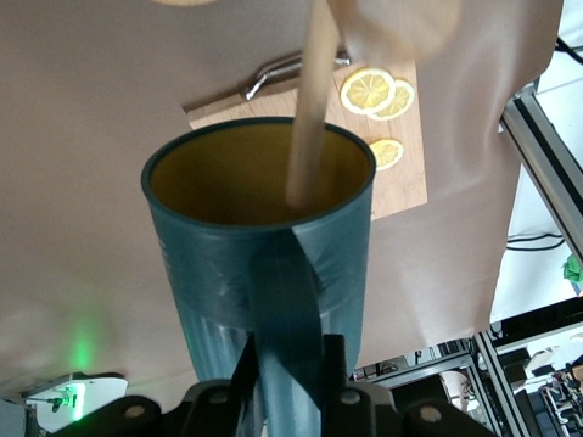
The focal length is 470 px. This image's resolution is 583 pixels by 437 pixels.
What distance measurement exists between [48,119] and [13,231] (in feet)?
0.693

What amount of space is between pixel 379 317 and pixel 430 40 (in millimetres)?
1187

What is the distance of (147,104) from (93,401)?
89.0 centimetres

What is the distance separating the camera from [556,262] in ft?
3.856

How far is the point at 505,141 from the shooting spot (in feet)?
2.065

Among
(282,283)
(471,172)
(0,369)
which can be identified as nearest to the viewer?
(282,283)

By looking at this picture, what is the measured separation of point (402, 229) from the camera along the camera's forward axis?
0.819 meters

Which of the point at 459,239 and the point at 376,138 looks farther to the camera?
the point at 459,239

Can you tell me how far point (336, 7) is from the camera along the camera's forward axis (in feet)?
0.298

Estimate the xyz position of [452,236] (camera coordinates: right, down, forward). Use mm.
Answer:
(311, 35, 893)

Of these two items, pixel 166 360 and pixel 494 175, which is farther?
pixel 166 360

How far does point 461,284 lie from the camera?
1.142 metres

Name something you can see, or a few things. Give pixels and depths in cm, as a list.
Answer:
- peg (312,108): 15.2 cm

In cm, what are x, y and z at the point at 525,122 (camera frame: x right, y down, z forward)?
(28.2, -11.6, 54.3)

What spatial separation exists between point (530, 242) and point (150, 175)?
1027 millimetres

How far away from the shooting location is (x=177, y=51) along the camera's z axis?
425 mm

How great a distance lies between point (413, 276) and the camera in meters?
1.033

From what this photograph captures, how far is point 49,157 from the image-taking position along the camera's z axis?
1.668ft
